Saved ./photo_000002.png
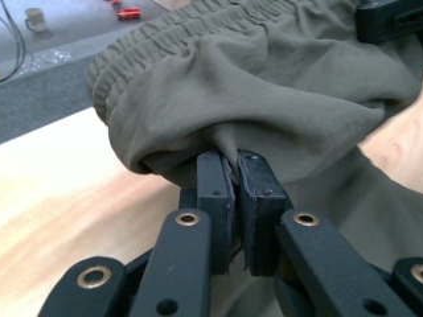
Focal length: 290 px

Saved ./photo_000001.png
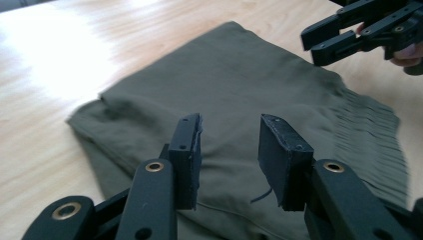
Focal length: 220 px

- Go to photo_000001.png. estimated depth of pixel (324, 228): 2.4 in
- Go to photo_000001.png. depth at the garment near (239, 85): 10.2 in
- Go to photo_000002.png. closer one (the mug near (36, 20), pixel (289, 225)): pixel (289, 225)
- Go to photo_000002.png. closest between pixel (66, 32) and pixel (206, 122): pixel (206, 122)
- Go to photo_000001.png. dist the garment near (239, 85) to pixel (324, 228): 8.3 in
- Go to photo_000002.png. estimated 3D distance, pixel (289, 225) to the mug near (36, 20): 75.2 in
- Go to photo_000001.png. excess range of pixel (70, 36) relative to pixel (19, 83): 2.2 in
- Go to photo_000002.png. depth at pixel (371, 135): 13.6 in
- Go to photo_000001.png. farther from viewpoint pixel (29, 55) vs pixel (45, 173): pixel (29, 55)
